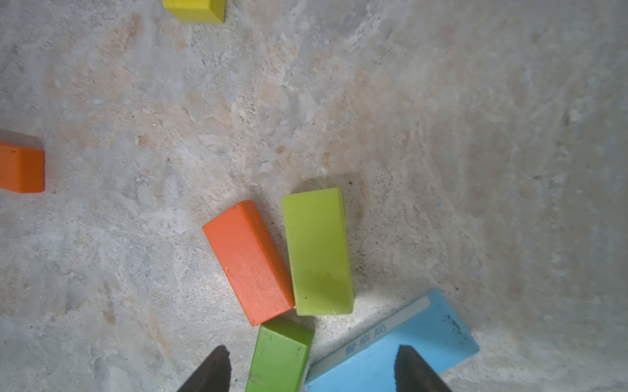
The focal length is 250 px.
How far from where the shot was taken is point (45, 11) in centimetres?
17.7

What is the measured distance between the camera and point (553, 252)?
4.64 inches

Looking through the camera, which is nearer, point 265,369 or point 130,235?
point 265,369

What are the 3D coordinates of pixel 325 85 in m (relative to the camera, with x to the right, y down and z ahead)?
(0.006, -0.054, 0.138)

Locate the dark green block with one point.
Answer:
(275, 371)

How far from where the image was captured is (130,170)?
0.169 metres

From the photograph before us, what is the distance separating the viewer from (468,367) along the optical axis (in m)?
0.128

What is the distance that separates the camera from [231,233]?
13.8cm

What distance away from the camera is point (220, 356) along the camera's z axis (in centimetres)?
8.3

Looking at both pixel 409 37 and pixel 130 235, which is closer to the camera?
pixel 409 37

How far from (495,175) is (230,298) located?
16.2 centimetres

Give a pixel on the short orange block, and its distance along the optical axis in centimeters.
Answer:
(248, 263), 13.7 centimeters

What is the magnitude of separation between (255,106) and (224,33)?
42 millimetres

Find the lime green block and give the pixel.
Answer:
[318, 250]

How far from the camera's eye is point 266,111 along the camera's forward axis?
0.146m

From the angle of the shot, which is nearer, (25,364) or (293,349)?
(293,349)

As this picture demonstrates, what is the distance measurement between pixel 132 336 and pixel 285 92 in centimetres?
19.4

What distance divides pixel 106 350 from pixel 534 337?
0.280 meters

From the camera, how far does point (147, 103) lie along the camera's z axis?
0.163 meters

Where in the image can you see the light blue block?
[391, 364]

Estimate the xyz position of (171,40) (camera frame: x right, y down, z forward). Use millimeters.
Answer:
(-86, -87, 157)
